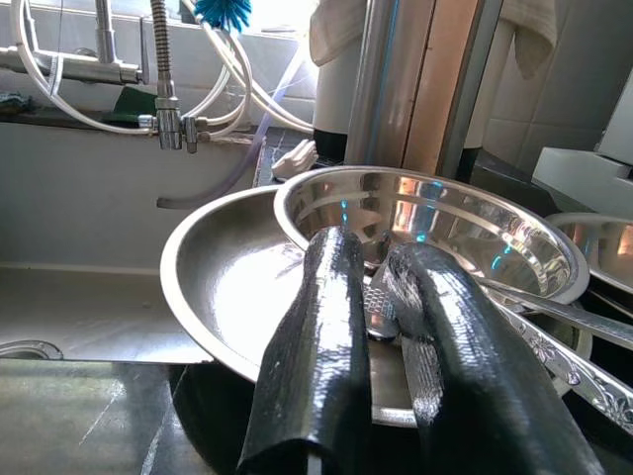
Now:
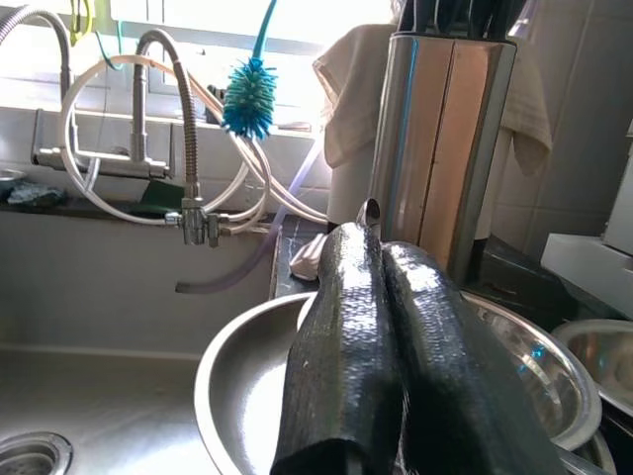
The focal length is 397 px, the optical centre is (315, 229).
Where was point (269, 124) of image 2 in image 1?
[247, 12]
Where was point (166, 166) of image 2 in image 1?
[139, 70]
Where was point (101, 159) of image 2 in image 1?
[64, 59]
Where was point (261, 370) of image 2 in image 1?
[236, 256]
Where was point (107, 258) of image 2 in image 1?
[82, 172]
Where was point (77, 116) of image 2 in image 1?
[32, 9]
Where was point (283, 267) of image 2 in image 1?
[265, 172]
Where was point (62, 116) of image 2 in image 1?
[14, 6]
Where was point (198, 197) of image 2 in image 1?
[173, 97]
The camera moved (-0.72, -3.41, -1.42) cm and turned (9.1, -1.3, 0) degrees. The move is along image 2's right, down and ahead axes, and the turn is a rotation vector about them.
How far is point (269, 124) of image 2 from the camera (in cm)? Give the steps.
Match in image 1: (247, 12)
Lens distortion: small
Corrected for the turn = (247, 12) rotated by (-9.1, 1.3, 0) degrees = (261, 89)
Parallax in y = 89 − 124 = -35 px
Pixels from centre = 89 − 229 = -140 px
Depth = (focal length × move down − pixels from centre × move ahead) / parallax = (397 × (-3.41) − (-140) × (-1.42)) / (-35) = (-1353.77 − 198.8) / (-35) = -1552.57 / (-35) = 44.4 cm
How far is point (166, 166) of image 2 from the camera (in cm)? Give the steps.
Match in image 1: (139, 70)
Lens distortion: small
Corrected for the turn = (139, 70) rotated by (-9.1, 1.3, 0) degrees = (158, 140)
Parallax in y = 140 − 166 = -26 px
Pixels from centre = 140 − 229 = -89 px
Depth = (focal length × move down − pixels from centre × move ahead) / parallax = (397 × (-3.41) − (-89) × (-1.42)) / (-26) = (-1353.77 − 126.38) / (-26) = -1480.15 / (-26) = 56.9 cm
